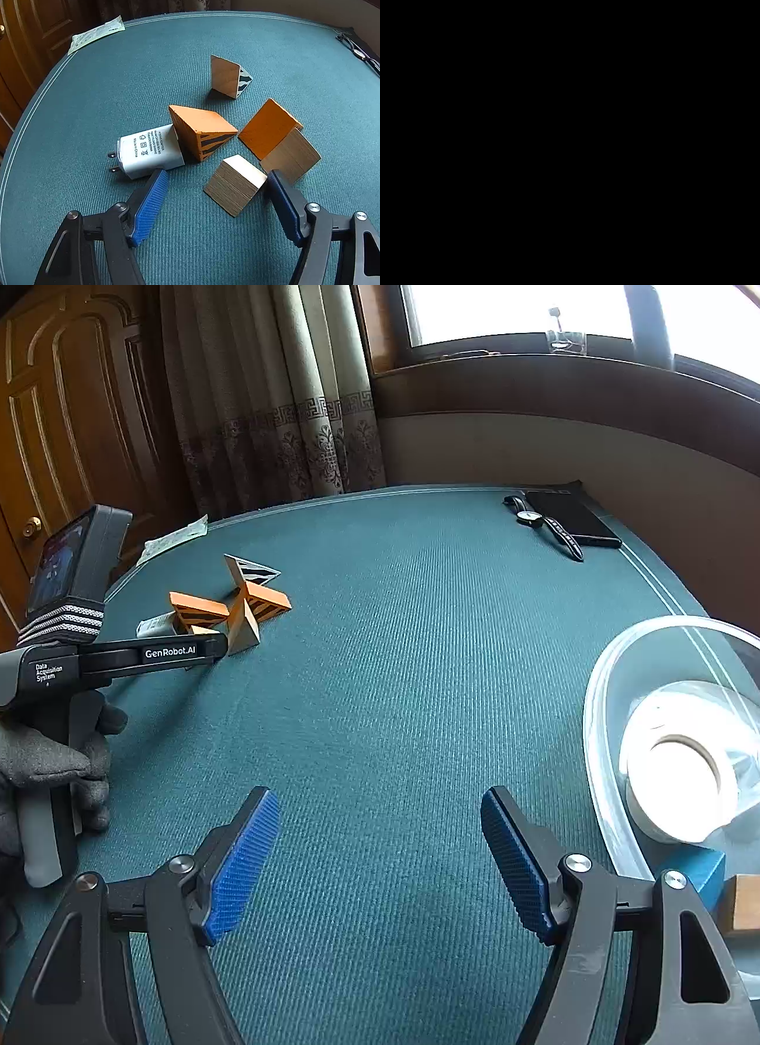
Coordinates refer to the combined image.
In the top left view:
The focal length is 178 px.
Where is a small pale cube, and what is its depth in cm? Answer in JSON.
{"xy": [236, 182], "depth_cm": 10.5}
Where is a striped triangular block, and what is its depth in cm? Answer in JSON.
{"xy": [230, 77], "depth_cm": 15.6}
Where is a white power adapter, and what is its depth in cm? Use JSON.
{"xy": [146, 153], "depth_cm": 11.1}
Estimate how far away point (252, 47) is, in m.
0.243
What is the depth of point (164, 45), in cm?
24.7
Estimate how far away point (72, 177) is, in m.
0.116
